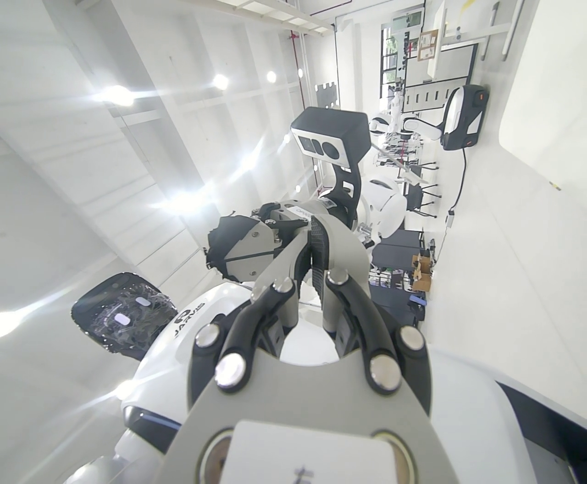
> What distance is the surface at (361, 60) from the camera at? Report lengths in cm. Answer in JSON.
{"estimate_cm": 619}
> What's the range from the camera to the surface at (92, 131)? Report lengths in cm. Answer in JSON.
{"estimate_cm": 323}
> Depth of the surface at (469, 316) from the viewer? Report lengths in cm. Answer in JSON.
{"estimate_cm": 221}
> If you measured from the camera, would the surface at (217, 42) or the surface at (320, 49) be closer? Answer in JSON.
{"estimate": "surface at (217, 42)"}
